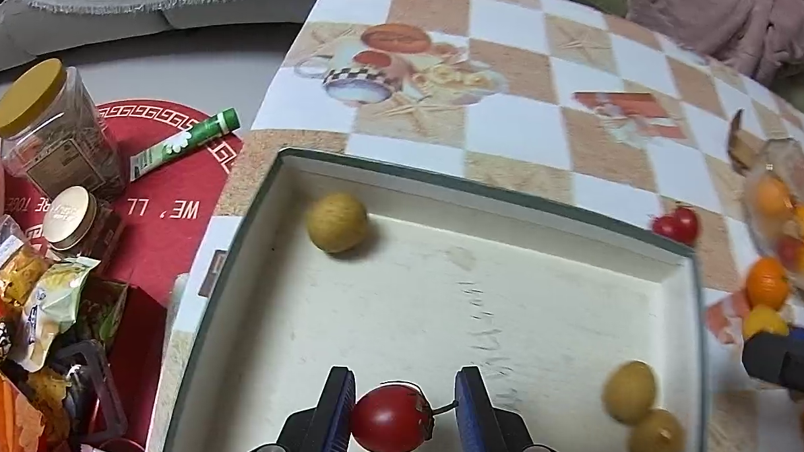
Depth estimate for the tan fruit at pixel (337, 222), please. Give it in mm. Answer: It's roughly 169 mm from the lens.
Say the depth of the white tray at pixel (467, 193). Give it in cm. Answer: About 17.3 cm.
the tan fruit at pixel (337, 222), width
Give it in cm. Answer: My estimate is 2.8 cm.
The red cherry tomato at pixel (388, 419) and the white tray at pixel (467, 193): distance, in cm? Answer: About 10.5 cm apart.
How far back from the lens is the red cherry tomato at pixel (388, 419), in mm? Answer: That's 106 mm.
